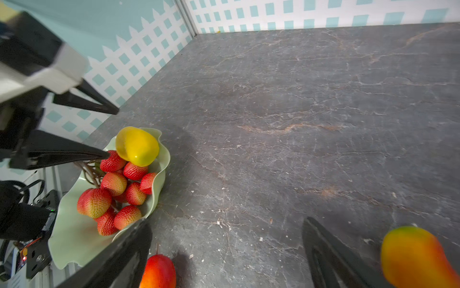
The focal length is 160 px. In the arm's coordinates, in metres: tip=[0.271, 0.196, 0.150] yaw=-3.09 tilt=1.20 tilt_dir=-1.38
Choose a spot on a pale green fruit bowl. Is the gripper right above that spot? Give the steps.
Pale green fruit bowl: at (75, 242)
Where the gripper would land: (264, 257)
Error right in the image ≈ -0.287 m
Error up in the image ≈ 0.027 m
Image right, in the arm's axes = (cos(yaw), sin(yaw)) = (cos(-3.09), sin(-3.09)) = (-0.999, -0.052)
Image up, in the arm's axes = (-sin(yaw), cos(yaw)) = (0.052, -0.999)
Move = error right * image right + error up * image up = -0.287 * (-0.999, -0.052) + 0.027 * (0.052, -0.999) = (0.288, -0.012) m
Goal = tip + move = (0.271, 0.196) + (0.288, -0.012) = (0.559, 0.184) m
Length of the move = sqrt(0.288^2 + (-0.012)^2) = 0.288 m
Lined up (within 0.02 m)? 0.288 >= 0.02, so no
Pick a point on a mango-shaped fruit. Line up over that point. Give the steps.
Mango-shaped fruit: at (136, 145)
Where the gripper would land: (264, 257)
Error right in the image ≈ -0.154 m
Error up in the image ≈ 0.127 m
Image right, in the arm's axes = (cos(yaw), sin(yaw)) = (cos(-3.09), sin(-3.09)) = (-0.999, -0.052)
Image up, in the arm's axes = (-sin(yaw), cos(yaw)) = (0.052, -0.999)
Move = error right * image right + error up * image up = -0.154 * (-0.999, -0.052) + 0.127 * (0.052, -0.999) = (0.160, -0.119) m
Goal = tip + move = (0.271, 0.196) + (0.160, -0.119) = (0.431, 0.077) m
Length of the move = sqrt(0.160^2 + (-0.119)^2) = 0.199 m
Lined up already (within 0.02 m)? 0.199 >= 0.02, so no
